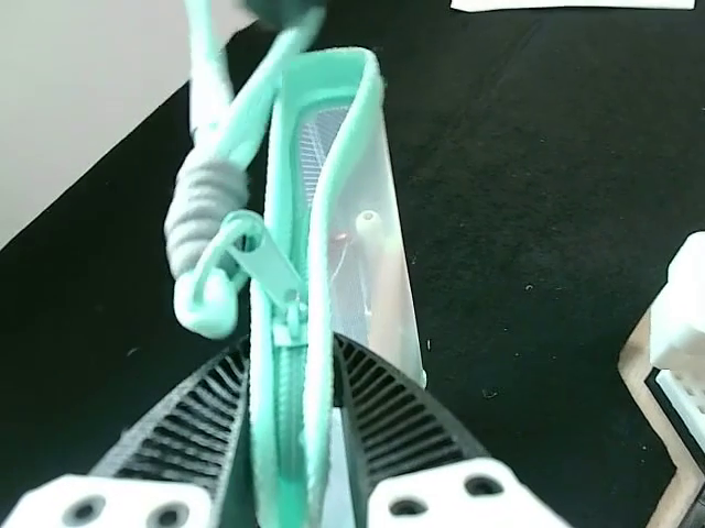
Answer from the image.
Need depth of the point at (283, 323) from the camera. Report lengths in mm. 124
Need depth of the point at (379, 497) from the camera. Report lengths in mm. 77
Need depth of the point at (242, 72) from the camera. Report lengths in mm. 572
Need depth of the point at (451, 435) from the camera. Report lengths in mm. 93
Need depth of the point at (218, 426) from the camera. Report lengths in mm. 97
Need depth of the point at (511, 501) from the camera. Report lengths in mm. 75
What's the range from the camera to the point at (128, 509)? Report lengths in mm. 72
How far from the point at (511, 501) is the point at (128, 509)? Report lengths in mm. 56
